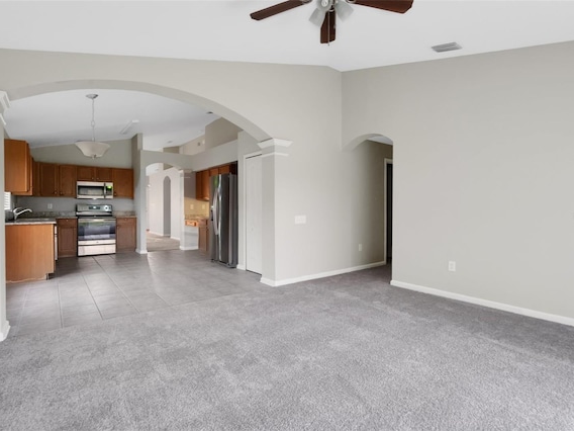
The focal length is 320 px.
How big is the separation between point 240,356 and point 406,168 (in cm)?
338

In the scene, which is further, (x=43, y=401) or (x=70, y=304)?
(x=70, y=304)

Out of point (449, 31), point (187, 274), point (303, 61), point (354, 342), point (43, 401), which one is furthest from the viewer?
point (187, 274)

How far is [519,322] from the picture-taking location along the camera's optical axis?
10.8 feet

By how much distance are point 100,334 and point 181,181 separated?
21.1 ft

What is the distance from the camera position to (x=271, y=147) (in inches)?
181

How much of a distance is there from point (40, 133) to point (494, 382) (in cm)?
797

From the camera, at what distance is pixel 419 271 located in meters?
4.41

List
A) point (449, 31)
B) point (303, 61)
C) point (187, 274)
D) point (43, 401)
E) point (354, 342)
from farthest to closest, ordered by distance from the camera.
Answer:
point (187, 274) > point (303, 61) > point (449, 31) > point (354, 342) > point (43, 401)

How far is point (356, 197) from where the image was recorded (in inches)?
220

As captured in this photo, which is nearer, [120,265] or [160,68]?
[160,68]

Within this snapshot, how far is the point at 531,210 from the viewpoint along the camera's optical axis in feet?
11.4

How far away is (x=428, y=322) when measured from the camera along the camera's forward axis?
3.25m

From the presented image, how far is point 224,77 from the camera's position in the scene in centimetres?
404

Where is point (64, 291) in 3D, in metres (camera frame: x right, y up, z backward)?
(-3.10, -1.06, -4.43)

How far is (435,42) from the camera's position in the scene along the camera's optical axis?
12.0 feet

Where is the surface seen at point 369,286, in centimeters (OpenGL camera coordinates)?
(119, -103, -460)

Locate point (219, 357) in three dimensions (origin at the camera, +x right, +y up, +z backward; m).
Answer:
(-0.53, -1.11, -2.50)

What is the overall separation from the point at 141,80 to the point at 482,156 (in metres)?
3.97

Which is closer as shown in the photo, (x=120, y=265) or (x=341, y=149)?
(x=341, y=149)

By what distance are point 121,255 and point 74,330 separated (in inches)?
200

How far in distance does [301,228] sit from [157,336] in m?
2.60

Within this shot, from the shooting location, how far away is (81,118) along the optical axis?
18.9ft
